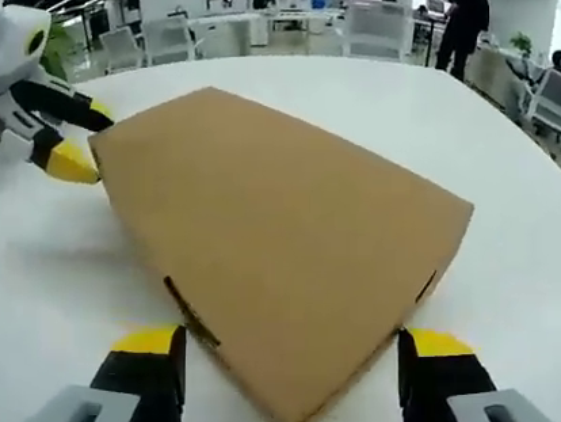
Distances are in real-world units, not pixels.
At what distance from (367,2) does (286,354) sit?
2195mm

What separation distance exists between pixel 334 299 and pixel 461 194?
0.281 meters

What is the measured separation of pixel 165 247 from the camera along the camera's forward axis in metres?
0.123

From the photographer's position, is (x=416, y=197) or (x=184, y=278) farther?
(x=416, y=197)

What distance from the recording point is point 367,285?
0.343 feet

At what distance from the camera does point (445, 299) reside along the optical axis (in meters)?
0.199

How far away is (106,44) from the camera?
2150 mm

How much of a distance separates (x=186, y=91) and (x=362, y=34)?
1751 mm

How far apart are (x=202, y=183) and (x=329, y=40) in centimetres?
276.8

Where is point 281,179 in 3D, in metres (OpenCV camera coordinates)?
(0.000, -0.017, 0.156)

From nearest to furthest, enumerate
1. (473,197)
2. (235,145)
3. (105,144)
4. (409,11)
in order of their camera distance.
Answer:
1. (235,145)
2. (105,144)
3. (473,197)
4. (409,11)

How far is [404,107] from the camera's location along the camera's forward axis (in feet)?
1.601

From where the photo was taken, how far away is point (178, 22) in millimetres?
2108

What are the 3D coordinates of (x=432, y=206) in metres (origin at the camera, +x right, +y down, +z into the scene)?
(0.084, -0.002, 0.142)

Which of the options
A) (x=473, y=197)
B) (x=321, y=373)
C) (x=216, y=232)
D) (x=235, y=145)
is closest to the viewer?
(x=321, y=373)

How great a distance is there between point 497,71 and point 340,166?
159.45 inches

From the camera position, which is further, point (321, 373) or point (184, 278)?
point (184, 278)

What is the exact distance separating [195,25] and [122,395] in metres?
3.135

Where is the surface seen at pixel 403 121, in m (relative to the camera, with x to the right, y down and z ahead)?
(0.210, -0.152, 0.441)

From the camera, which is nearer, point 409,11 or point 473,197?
point 473,197

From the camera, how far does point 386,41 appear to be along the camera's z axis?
175.1 cm

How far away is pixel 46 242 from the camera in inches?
9.85

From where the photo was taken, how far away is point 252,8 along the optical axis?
4.279 meters
